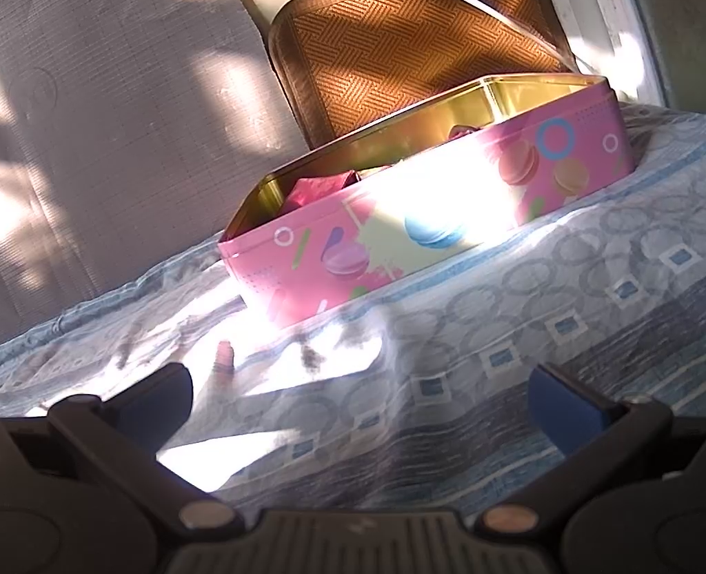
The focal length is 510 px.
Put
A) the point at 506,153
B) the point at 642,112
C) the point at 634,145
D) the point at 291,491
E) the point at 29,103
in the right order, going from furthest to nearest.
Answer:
the point at 29,103, the point at 642,112, the point at 634,145, the point at 506,153, the point at 291,491

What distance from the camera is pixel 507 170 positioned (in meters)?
0.32

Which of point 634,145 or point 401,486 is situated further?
point 634,145

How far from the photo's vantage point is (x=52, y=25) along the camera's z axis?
51.2cm

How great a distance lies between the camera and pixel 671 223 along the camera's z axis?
238mm

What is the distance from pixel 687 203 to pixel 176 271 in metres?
0.56

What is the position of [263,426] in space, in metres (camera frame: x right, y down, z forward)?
(-0.046, 0.072, 0.255)

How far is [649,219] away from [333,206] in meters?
0.19

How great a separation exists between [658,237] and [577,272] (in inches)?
1.92

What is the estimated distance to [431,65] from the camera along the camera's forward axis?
1.926 ft

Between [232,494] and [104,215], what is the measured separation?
1.698 feet

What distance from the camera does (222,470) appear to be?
234 millimetres

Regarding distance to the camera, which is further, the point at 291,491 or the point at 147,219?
the point at 147,219

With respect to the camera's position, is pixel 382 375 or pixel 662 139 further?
pixel 662 139

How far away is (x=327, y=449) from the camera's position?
8.72 inches

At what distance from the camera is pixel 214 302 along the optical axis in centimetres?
47.2

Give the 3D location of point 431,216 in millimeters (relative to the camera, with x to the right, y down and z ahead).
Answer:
(51, -46, 330)

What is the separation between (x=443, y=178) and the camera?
320 millimetres

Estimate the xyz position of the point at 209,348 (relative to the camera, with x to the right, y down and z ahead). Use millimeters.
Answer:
(-105, 46, 367)

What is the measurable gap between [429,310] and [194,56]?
1.537 feet

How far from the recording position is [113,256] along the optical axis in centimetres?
63.6

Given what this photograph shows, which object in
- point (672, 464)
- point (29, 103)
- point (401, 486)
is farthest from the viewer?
point (29, 103)

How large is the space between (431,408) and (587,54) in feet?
1.97
